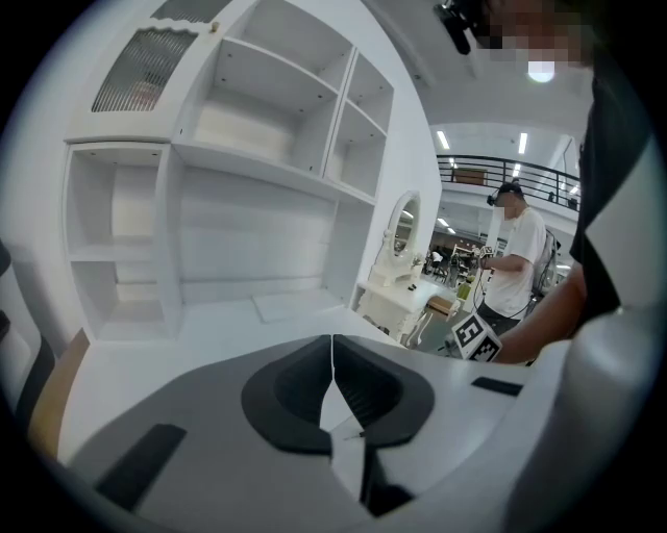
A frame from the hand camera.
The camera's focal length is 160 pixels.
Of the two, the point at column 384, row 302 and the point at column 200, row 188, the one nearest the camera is the point at column 200, row 188.
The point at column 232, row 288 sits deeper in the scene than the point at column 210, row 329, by 0.19m.
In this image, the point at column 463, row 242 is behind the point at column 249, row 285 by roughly 4.04m.
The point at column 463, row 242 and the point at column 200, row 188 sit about 6.71m from each other.
